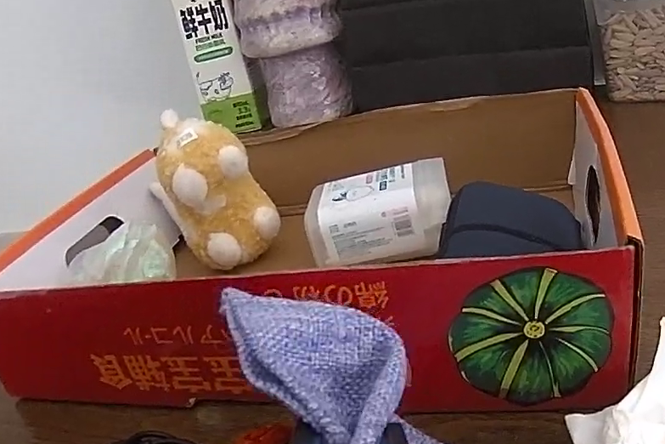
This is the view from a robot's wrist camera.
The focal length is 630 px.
If the yellow plush toy were pushed to the left in the image, would it end up nearer the photo's centre? Answer in JSON. -> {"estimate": "no"}
If a grasp were aimed at the exact centre of this view, on which side of the gripper would the red cardboard box at pixel (132, 342) be, right or left? Answer in JSON. -> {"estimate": "left"}
Turning the photo upside down by flipping it top to bottom, on which side would the yellow plush toy appear, right or left? Answer in JSON. -> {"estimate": "left"}
